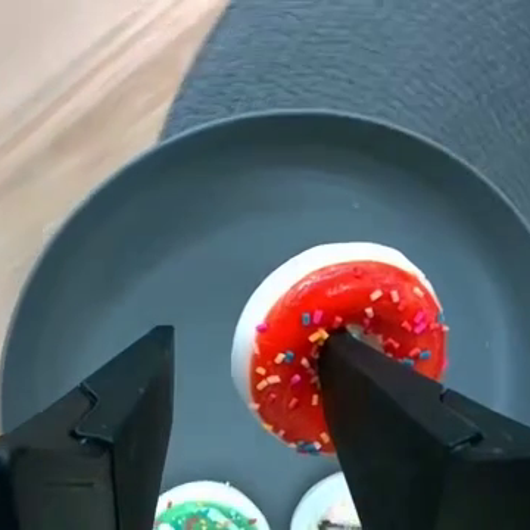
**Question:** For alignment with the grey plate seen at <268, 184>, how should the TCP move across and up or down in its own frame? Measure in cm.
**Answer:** 0.9 right, then 2.7 up

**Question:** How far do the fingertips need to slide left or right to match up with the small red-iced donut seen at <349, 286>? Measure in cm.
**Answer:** 1.8 right

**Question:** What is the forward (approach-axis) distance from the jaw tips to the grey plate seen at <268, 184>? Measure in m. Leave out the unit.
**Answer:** 0.066

